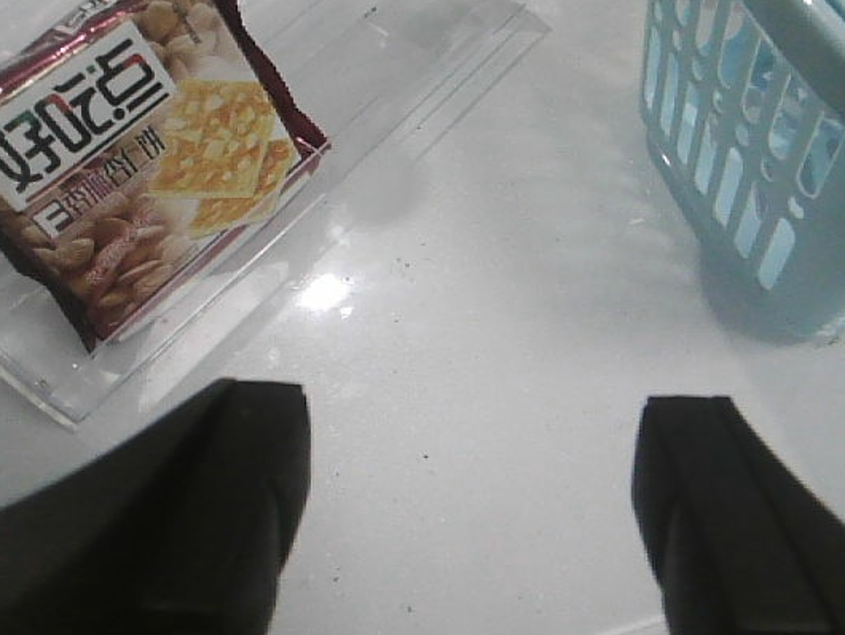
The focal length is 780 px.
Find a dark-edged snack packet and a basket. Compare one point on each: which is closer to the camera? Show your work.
Dark-edged snack packet: at (141, 133), depth ≈ 32.6 cm
Basket: at (818, 80), depth ≈ 22.0 cm
Compare the depths: 22.0 < 32.6
Closer to the camera: basket
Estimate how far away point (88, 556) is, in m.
0.071
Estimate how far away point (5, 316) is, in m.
0.382
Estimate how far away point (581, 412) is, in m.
0.351
